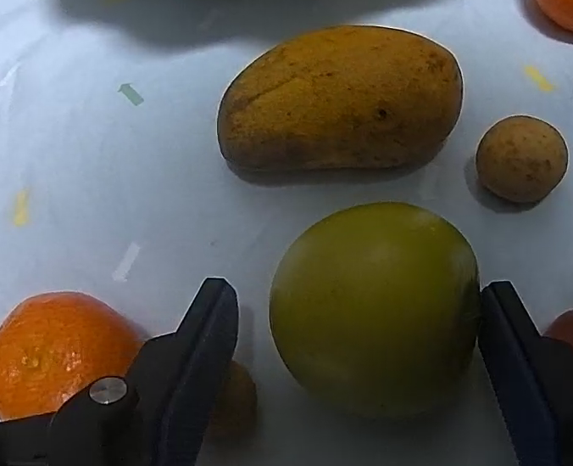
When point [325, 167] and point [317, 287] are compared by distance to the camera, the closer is point [317, 287].
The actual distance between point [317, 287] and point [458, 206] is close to 6.8 cm.
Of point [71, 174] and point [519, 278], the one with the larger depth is point [71, 174].
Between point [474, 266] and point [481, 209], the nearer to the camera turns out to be point [474, 266].
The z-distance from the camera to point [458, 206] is 14.8 cm.
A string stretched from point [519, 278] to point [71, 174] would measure 15.0 cm.
